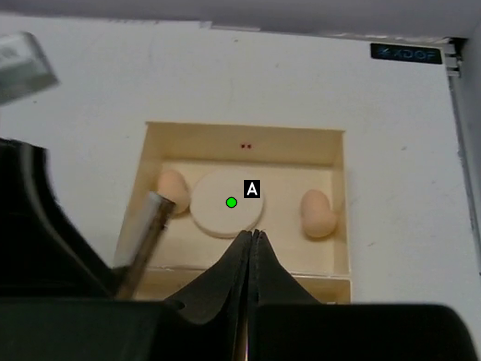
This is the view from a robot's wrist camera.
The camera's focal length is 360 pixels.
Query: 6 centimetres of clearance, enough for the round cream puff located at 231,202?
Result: Nope.
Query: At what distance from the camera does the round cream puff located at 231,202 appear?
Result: That's 42.8 centimetres.
